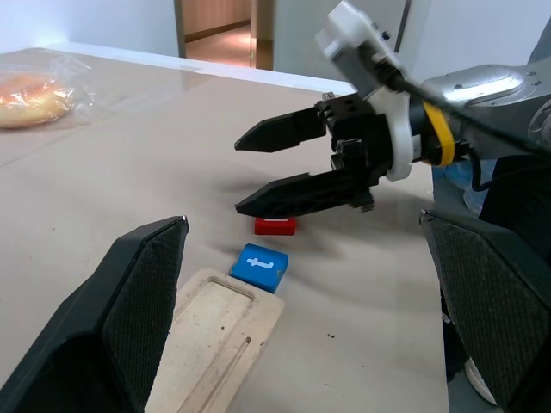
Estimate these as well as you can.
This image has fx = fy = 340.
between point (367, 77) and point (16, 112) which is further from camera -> Point (16, 112)
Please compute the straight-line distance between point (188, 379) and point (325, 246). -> Approx. 12.6 cm
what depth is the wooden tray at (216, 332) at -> Approx. 17.7 cm
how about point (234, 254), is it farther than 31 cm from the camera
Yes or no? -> No
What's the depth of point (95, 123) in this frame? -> Approx. 39.1 cm
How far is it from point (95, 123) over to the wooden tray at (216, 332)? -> Approx. 32.4 cm
